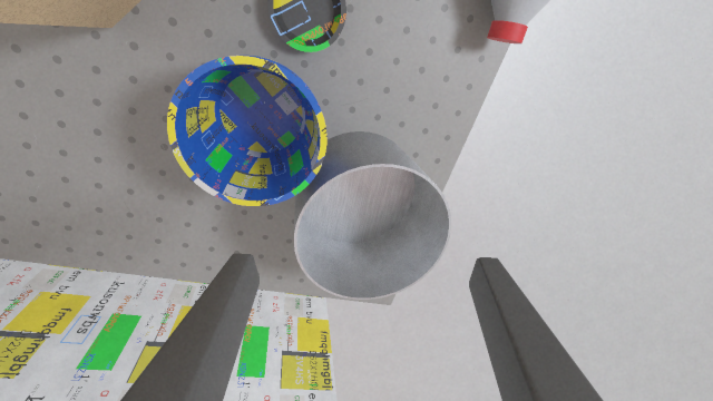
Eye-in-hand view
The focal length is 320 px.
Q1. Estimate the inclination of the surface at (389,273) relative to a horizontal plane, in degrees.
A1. 90

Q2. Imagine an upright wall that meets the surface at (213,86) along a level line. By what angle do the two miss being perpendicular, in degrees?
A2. 78

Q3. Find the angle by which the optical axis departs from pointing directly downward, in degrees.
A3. 29

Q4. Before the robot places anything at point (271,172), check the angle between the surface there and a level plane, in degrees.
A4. 80

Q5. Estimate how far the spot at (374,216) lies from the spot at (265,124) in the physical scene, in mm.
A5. 156

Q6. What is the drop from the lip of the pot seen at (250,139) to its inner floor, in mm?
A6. 82

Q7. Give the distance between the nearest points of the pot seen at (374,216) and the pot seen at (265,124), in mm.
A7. 5

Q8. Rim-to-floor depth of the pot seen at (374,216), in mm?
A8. 91

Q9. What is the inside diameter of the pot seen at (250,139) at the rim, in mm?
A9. 98

